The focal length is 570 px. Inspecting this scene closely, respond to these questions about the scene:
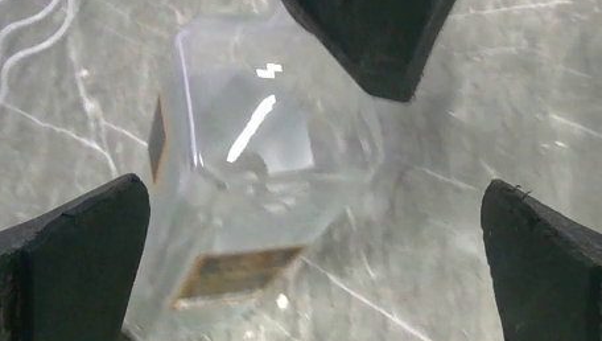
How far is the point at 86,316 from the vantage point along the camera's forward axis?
0.387 ft

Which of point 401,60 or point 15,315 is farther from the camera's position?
point 401,60

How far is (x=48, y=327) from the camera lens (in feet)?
0.339

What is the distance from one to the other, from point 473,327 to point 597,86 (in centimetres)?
12.8

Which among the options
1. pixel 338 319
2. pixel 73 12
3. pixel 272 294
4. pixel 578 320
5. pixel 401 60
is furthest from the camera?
pixel 73 12

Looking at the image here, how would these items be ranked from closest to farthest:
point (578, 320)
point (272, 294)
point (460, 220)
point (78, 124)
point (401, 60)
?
point (578, 320) → point (401, 60) → point (460, 220) → point (272, 294) → point (78, 124)

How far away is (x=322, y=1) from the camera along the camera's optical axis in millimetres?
125

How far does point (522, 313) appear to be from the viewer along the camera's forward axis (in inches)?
4.58

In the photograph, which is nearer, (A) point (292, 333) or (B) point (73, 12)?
(A) point (292, 333)

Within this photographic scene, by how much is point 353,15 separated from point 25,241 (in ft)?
0.259

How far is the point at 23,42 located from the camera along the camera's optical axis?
1.711 ft

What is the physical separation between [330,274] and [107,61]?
0.263 meters

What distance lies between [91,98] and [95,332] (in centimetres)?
36.8

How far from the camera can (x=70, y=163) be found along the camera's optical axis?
1.494 ft

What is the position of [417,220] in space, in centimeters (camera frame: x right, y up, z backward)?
(6.1, -2.5, -29.6)

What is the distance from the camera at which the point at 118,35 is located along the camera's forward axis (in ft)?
1.501

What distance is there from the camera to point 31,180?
0.478 m

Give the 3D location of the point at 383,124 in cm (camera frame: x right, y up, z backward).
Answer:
(4.6, 2.6, -31.5)

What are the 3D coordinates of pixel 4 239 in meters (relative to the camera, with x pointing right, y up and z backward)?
(-0.051, -0.012, -0.103)

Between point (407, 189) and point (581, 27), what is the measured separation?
120 mm

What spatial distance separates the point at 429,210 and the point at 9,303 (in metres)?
0.230

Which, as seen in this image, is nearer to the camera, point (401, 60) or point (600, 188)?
point (401, 60)

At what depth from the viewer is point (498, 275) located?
0.133 m
